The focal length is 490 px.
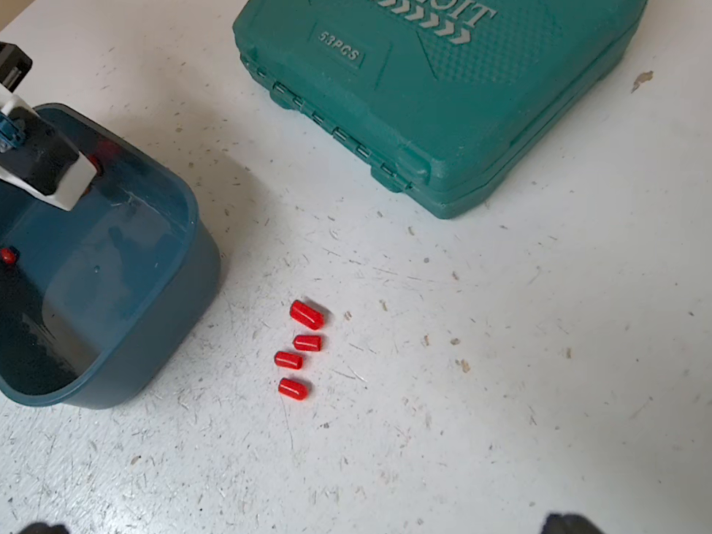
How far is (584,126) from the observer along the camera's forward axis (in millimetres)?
351

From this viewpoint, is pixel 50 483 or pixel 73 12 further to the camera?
pixel 73 12

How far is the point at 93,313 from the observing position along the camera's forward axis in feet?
1.18

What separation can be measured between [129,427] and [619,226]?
0.33 m

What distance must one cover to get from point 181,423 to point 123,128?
277mm

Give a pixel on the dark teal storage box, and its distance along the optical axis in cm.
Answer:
(189,269), 30.1 cm

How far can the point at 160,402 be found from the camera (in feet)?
1.05

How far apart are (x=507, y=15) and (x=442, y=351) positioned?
0.672ft

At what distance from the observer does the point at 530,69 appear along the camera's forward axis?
0.31 meters

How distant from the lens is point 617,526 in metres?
0.25

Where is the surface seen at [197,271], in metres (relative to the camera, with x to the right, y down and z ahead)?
(-0.105, 0.003, 0.311)

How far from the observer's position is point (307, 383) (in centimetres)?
30.9

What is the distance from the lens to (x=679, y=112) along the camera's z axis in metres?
0.34

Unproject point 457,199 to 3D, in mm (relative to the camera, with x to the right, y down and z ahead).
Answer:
(60, -38, 314)

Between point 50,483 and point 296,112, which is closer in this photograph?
point 50,483

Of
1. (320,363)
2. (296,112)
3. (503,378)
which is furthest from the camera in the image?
(296,112)

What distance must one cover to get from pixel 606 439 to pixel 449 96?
0.653 ft

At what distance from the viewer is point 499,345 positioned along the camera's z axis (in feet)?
0.98

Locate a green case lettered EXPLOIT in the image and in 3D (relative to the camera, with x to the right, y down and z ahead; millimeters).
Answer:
[437,50], at (51, -131, 332)
